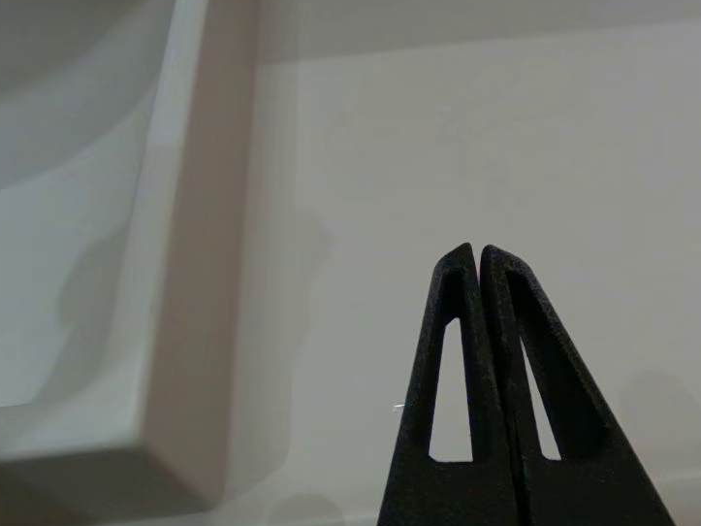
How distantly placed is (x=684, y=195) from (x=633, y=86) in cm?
7.0

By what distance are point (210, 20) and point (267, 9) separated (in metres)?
0.103

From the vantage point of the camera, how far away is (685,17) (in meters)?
0.315

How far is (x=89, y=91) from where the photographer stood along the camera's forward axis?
40.5 cm

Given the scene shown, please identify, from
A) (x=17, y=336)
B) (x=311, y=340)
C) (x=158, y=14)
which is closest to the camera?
(x=311, y=340)

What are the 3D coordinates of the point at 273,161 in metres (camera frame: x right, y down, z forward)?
(-0.034, -0.047, 0.304)

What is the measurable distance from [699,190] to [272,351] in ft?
0.628

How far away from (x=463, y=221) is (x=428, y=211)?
0.055 ft

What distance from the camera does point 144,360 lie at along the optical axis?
18.9 centimetres

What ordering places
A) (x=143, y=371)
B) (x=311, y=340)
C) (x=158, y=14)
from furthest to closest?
(x=158, y=14) > (x=311, y=340) > (x=143, y=371)

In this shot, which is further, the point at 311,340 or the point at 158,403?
the point at 311,340

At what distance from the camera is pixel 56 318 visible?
0.994ft

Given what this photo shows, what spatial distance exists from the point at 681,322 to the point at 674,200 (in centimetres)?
6.1

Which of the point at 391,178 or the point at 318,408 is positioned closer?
the point at 318,408

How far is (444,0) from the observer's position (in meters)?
0.358

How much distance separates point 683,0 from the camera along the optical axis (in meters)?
0.323

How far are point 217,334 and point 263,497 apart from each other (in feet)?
0.198

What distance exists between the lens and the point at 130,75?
393 mm

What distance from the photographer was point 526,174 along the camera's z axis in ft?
0.902

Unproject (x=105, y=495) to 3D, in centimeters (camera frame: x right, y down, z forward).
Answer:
(-7.4, 7.1, 19.9)

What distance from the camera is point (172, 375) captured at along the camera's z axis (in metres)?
0.199

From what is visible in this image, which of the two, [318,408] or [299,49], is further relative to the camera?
[299,49]

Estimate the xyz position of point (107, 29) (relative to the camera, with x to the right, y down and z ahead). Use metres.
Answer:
(-0.147, -0.142, 0.414)
